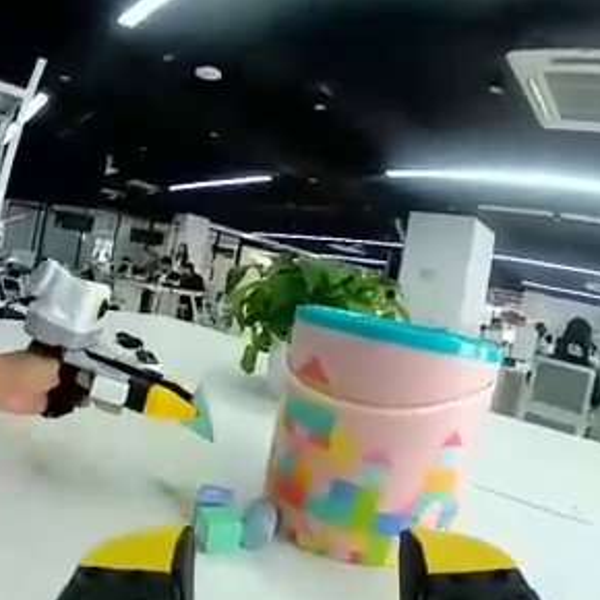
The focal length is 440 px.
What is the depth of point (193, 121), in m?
4.125
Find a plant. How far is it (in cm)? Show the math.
Position in the image: (267, 296)
Endpoints: (234, 322), (371, 274)
Size in the image = √((371 − 234)² + (322 − 274)²) = 145 px
Real size ≈ 27.9 cm
Depth = focal length × real size ÷ size in the image = 440 × 27.9 ÷ 145 = 84.7 cm
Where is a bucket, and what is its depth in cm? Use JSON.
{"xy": [385, 398], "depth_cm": 31.3}
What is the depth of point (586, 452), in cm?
78.2
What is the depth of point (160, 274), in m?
6.130
